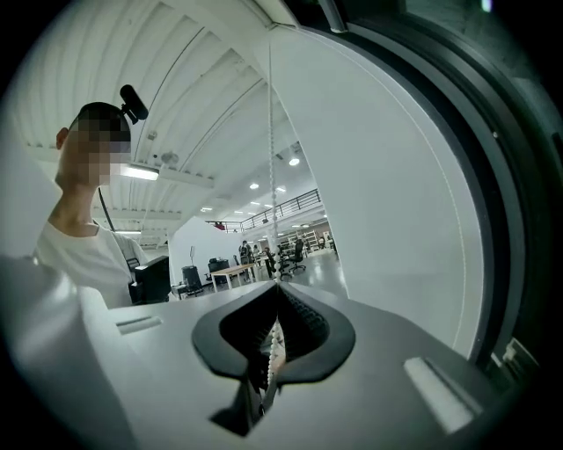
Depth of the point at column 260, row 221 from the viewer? I'd say 4735 millimeters.
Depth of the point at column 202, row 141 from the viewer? I'd say 1370 millimeters.
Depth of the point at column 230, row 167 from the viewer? I'd say 1938 millimeters.
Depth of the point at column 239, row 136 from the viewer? I'd say 1493 millimeters.
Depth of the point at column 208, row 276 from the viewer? I'd say 3867 millimeters.
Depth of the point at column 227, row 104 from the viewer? I'd say 1026 millimeters.
